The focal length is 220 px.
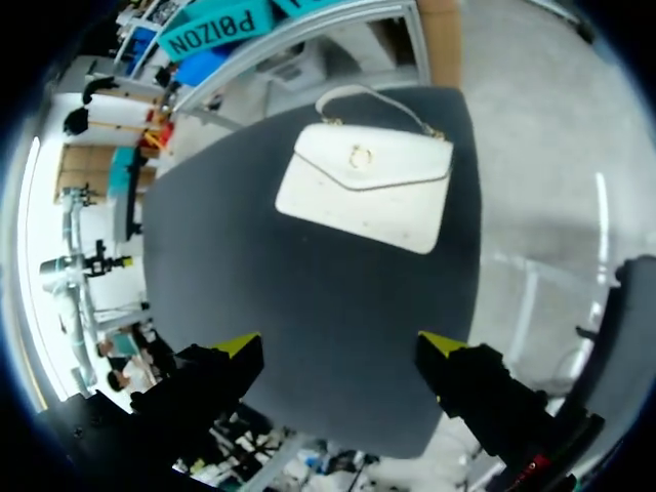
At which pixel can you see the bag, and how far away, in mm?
(367, 183), 222 mm

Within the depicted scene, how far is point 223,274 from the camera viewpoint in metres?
0.425

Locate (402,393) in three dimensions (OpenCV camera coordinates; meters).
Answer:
(0.100, 0.218, 0.285)

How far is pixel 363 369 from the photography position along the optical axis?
12.16 inches

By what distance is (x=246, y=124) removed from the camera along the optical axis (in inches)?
49.42

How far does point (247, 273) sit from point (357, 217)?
0.263 m

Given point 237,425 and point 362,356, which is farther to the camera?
point 237,425

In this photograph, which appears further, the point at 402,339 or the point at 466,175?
the point at 402,339

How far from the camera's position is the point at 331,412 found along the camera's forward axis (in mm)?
343

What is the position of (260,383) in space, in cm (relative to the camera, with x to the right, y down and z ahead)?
(-18.0, 29.7, 41.6)

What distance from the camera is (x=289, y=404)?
15.22 inches

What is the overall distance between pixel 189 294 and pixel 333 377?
46.9 centimetres

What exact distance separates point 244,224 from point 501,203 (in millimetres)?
887

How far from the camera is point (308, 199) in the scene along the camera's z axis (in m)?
0.253

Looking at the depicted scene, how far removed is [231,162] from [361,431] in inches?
24.09

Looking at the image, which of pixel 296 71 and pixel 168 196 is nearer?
pixel 168 196

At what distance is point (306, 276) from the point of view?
1.101ft

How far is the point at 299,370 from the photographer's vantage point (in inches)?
14.24
